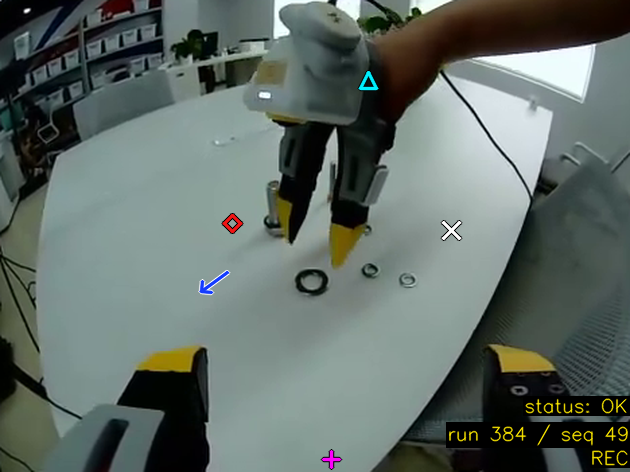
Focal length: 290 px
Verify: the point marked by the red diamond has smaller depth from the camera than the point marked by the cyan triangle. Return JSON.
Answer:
{"result": false}
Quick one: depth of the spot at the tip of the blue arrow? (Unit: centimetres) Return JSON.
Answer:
{"result_cm": 28.1}
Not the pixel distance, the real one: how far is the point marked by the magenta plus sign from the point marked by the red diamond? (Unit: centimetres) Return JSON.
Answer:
{"result_cm": 29.9}
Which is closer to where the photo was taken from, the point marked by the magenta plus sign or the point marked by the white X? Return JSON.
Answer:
{"result": "point marked by the magenta plus sign"}
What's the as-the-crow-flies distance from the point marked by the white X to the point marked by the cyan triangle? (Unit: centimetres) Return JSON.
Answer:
{"result_cm": 26.5}
